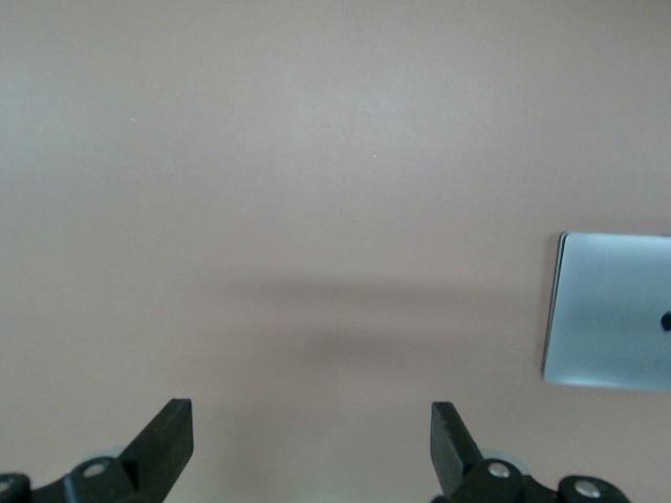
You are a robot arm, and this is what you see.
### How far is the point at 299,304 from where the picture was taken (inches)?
approx. 22.4 in

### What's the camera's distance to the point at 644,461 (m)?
approx. 0.572 m

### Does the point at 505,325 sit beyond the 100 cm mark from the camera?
no

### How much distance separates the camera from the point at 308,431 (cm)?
approx. 59.8 cm

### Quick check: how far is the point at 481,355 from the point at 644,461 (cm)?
approx. 27.9 cm

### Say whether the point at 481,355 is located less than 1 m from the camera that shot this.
yes

